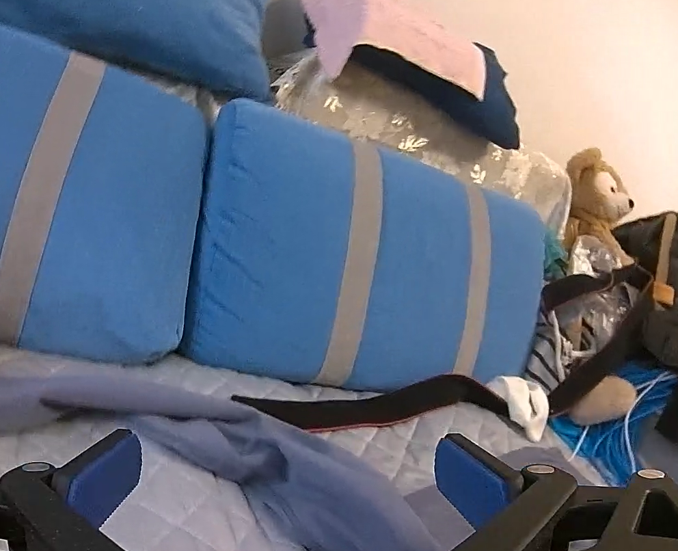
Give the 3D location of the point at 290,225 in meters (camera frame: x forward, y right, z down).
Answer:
(0.595, -0.057, -0.059)

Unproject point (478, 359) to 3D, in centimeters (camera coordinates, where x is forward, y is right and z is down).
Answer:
(75.4, 21.4, 12.5)

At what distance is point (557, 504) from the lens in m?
0.079

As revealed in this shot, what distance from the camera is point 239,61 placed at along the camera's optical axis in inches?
24.88

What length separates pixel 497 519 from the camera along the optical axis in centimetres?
7.6

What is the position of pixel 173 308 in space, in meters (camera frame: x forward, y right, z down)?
(0.534, -0.180, 0.035)

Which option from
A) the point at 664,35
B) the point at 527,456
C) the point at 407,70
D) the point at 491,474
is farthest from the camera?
the point at 664,35

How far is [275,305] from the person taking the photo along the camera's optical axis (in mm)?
587

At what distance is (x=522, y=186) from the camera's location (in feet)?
3.094

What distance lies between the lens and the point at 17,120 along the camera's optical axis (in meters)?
0.417

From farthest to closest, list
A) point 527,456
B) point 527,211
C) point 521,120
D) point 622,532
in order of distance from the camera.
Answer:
point 521,120 > point 527,211 > point 527,456 > point 622,532

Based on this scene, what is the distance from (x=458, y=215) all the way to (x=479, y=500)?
0.653 metres

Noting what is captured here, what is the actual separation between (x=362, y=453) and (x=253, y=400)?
0.133 meters

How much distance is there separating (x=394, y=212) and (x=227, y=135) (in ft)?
0.780

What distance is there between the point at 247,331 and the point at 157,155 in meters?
0.225

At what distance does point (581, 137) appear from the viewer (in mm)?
1207

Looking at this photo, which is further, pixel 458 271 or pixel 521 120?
pixel 521 120

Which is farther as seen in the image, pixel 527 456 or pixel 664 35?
pixel 664 35

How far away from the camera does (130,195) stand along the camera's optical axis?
50.2cm

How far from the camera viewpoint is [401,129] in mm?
800

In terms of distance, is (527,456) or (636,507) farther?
(527,456)

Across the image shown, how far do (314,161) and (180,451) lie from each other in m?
0.384

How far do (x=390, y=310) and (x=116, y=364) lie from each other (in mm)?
348
